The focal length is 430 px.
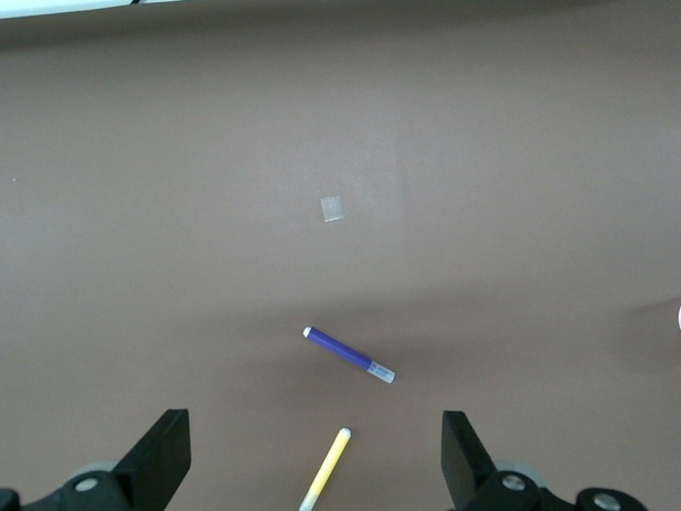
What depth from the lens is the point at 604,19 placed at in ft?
1.73

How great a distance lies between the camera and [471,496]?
0.369 ft

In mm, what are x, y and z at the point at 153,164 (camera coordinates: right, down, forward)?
(-243, -118, 557)

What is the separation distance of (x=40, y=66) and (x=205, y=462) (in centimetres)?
56.8

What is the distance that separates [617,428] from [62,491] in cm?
65.8

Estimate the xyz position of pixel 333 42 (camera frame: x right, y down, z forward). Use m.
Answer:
(-0.008, -0.269, 0.540)

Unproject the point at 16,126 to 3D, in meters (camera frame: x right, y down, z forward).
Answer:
(-0.424, -0.169, 0.559)

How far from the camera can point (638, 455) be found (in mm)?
563

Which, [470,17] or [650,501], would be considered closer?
[470,17]

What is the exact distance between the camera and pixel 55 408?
0.58m

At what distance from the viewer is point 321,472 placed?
22.41 inches

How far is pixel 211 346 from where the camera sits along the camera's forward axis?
0.57m

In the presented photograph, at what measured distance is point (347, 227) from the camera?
555 mm

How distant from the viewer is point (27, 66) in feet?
1.81

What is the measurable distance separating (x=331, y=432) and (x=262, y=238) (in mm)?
276

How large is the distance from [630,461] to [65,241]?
811mm

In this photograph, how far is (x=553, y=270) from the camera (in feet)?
1.80

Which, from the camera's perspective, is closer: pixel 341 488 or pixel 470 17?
pixel 470 17

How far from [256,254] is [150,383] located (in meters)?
0.23

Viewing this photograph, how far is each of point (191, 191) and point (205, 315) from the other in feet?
0.54
